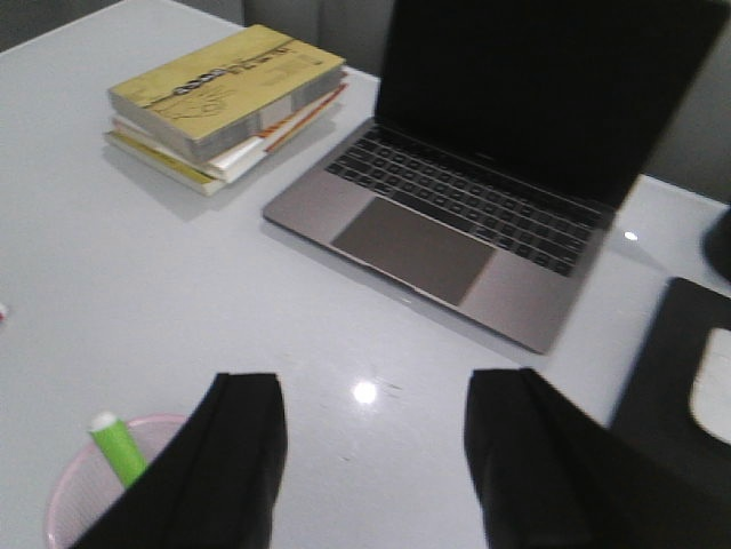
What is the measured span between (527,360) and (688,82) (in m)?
0.280

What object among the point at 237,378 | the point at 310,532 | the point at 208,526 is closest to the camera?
the point at 208,526

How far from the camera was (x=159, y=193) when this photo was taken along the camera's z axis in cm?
57.7

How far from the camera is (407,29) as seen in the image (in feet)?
1.961

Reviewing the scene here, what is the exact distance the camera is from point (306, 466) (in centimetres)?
39.6

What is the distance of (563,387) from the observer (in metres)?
0.451

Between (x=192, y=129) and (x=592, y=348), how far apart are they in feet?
1.349

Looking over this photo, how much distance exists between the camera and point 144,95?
57.9 cm

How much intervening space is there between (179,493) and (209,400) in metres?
0.025

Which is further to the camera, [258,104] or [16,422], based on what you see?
[258,104]

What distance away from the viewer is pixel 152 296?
1.602ft

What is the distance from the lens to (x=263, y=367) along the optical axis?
44.6cm

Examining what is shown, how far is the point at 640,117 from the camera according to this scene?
1.723 ft

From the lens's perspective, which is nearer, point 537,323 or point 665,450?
point 665,450

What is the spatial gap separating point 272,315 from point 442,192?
0.738 ft

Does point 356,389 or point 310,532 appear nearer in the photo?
point 310,532

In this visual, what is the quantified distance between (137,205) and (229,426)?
0.516 metres

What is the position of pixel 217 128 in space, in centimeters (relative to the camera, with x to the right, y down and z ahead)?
(-13.8, -12.7, 54.0)

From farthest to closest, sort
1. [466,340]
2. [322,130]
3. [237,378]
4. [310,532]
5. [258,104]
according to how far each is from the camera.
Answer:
[322,130] → [258,104] → [466,340] → [310,532] → [237,378]

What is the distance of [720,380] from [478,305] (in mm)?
189

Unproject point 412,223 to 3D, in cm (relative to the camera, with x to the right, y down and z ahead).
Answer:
(5.0, -3.7, 55.4)

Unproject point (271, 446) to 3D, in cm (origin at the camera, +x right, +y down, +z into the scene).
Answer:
(-1.6, 3.3, 10.0)

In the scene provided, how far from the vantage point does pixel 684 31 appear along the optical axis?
475 millimetres
